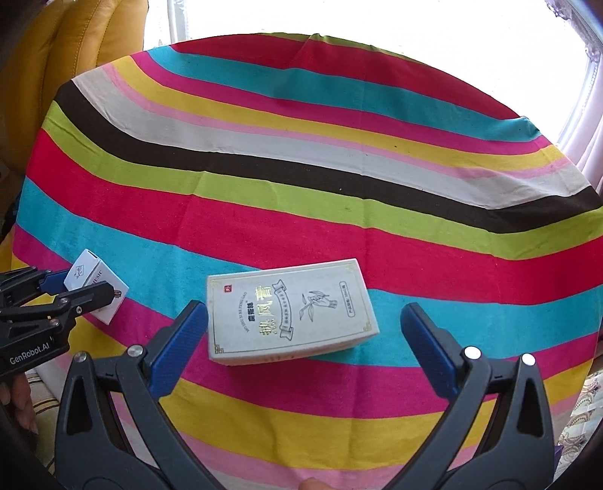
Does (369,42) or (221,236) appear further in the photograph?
(369,42)

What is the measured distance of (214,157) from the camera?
27.8 centimetres

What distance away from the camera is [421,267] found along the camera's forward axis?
20.3 cm

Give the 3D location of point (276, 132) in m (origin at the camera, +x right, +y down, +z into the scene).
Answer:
(-0.043, -0.154, 0.325)

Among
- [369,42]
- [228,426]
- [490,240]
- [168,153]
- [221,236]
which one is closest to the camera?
[228,426]

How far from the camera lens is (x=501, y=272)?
0.205m

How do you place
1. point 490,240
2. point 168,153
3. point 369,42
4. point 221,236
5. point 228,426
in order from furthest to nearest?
point 369,42 > point 168,153 > point 490,240 > point 221,236 > point 228,426

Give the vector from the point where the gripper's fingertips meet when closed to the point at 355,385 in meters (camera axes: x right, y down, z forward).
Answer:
(0.036, 0.072, 0.010)

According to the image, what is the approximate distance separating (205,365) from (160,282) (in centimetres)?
8.2

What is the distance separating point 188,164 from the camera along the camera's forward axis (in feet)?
0.878

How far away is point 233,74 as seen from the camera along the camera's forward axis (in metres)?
0.350

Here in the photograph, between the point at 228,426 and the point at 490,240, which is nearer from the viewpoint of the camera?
the point at 228,426

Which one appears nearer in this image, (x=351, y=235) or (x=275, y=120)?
(x=351, y=235)

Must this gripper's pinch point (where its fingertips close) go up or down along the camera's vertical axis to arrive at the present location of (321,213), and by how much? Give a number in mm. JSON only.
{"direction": "up", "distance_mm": 58}

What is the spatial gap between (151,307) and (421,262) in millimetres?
250

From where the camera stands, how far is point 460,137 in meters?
0.333

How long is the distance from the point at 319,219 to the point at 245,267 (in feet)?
0.282

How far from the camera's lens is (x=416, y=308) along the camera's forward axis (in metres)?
0.097

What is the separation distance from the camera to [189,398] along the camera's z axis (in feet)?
0.396

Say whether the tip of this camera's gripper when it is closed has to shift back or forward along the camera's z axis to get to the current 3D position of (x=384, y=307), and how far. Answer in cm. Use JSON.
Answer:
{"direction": "forward", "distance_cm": 4.8}

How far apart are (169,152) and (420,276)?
35.1 centimetres

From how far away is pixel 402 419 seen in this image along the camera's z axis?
121 millimetres

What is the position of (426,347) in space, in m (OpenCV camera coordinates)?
(0.049, 0.046, 0.077)

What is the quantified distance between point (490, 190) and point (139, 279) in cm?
46.4

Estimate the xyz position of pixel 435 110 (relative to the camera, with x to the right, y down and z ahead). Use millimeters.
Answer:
(241, -228, 334)

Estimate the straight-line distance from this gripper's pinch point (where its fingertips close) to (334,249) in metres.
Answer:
0.086

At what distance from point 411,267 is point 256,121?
0.310 meters
